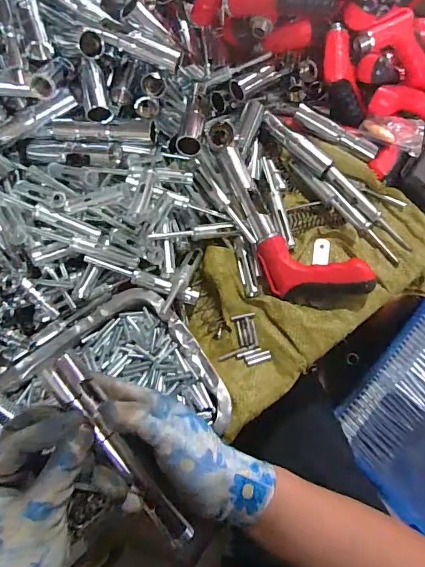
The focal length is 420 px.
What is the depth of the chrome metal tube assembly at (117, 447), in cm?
32.2
